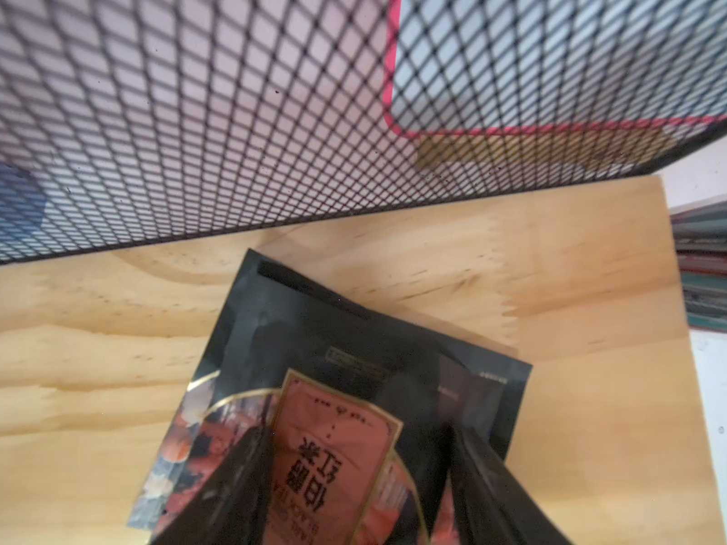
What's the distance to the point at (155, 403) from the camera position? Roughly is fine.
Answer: The distance from the camera to the point at (155, 403) is 11 centimeters.
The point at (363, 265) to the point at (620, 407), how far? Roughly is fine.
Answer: The point at (620, 407) lies at a distance from the point at (363, 265) of about 10 centimeters.
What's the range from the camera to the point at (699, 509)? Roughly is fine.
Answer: From the lens, the point at (699, 509) is about 10 centimeters away.
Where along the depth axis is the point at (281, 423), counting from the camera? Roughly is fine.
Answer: The distance from the camera to the point at (281, 423) is 10 centimeters.
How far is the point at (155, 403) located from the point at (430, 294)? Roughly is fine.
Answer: The vector from the point at (155, 403) to the point at (430, 294) has a length of 10 centimeters.
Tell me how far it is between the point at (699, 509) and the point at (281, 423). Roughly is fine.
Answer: The point at (699, 509) and the point at (281, 423) sit about 14 centimeters from each other.
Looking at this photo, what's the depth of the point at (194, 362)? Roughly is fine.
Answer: Along the camera's viewing axis, the point at (194, 362) is 11 centimeters out.
